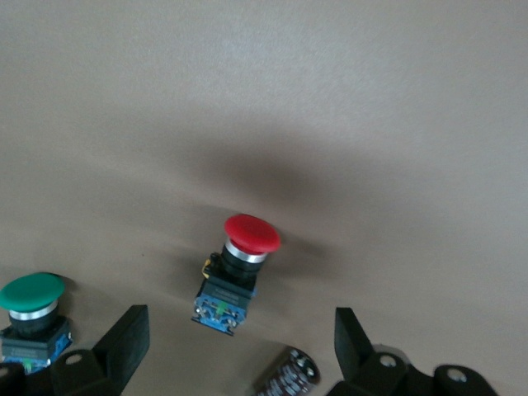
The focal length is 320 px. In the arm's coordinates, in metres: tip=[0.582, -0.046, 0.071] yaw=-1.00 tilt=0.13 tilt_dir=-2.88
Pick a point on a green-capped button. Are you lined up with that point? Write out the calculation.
Green-capped button: at (30, 293)
Where the gripper would land: (251, 272)
Error right in the picture ~ -0.161 m
Error up in the picture ~ -0.021 m
Picture right, in the arm's axes = (cos(yaw), sin(yaw)) = (cos(-1.00), sin(-1.00)) = (0.540, -0.841)
Picture up, in the arm's axes = (-sin(yaw), cos(yaw)) = (0.841, 0.540)
Move = error right * picture right + error up * picture up = -0.161 * (0.540, -0.841) + (-0.021) * (0.841, 0.540) = (-0.105, 0.124) m
Target = tip + move = (0.582, -0.046) + (-0.105, 0.124) = (0.477, 0.078) m
Distance to move = sqrt((-0.105)**2 + 0.124**2) = 0.162 m
Lined up (within 0.02 m)? 0.162 >= 0.02, so no
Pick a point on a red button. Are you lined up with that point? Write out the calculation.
Red button: at (253, 235)
Where the gripper would land: (251, 272)
Error right in the picture ~ 0.001 m
Error up in the picture ~ 0.024 m
Picture right, in the arm's axes = (cos(yaw), sin(yaw)) = (cos(-1.00), sin(-1.00)) = (0.540, -0.841)
Picture up, in the arm's axes = (-sin(yaw), cos(yaw)) = (0.841, 0.540)
Move = error right * picture right + error up * picture up = 0.001 * (0.540, -0.841) + 0.024 * (0.841, 0.540) = (0.021, 0.012) m
Target = tip + move = (0.582, -0.046) + (0.021, 0.012) = (0.603, -0.034) m
Distance to move = sqrt(0.021**2 + 0.012**2) = 0.024 m
Lined up (within 0.02 m)? 0.024 >= 0.02, so no
